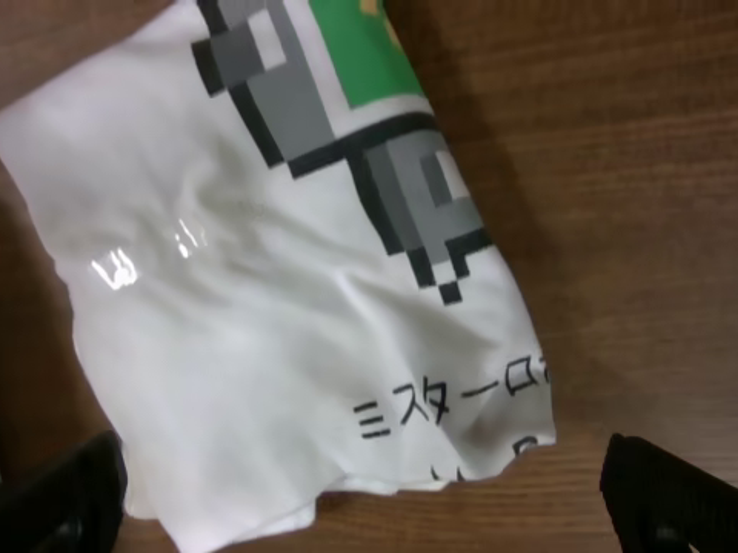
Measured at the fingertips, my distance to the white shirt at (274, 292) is 7.4 centimeters.
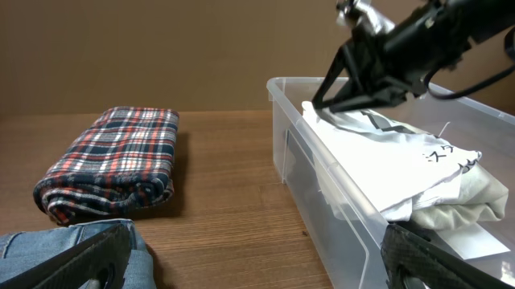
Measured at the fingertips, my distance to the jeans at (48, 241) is 20.9 centimeters.
